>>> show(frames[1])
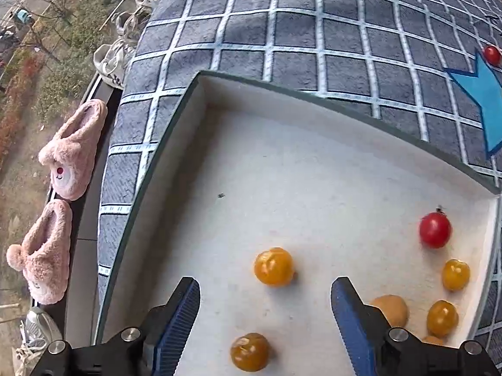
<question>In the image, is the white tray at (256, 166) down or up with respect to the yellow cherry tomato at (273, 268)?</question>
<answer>up</answer>
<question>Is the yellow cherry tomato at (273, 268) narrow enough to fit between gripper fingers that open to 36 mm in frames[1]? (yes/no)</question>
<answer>yes</answer>
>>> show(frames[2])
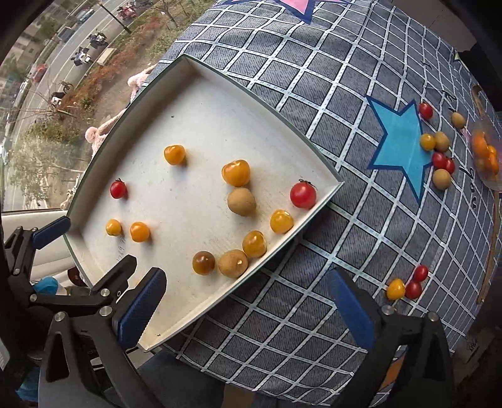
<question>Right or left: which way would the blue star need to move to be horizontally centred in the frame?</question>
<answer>left</answer>
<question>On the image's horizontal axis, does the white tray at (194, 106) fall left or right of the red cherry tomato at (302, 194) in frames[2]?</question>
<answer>left</answer>
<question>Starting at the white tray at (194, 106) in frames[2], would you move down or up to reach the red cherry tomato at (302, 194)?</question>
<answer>down</answer>
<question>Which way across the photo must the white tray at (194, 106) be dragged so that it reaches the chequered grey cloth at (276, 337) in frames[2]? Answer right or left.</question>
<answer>right</answer>
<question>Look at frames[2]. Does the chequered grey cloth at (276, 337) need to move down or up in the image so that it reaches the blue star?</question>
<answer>up</answer>
